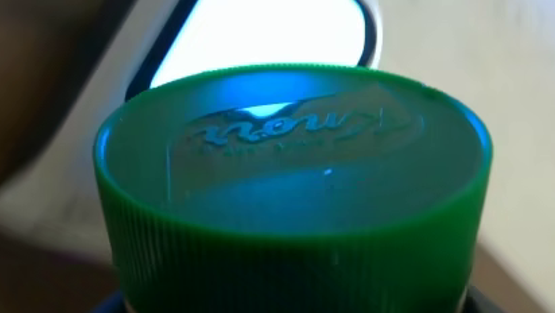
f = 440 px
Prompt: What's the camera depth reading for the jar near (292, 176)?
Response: Roughly 68 millimeters.

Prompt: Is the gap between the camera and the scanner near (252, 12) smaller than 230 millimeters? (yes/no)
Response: Yes.

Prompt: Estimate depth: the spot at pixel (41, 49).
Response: Roughly 163 millimeters.

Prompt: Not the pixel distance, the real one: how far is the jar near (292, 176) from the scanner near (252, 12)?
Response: Roughly 77 millimeters.

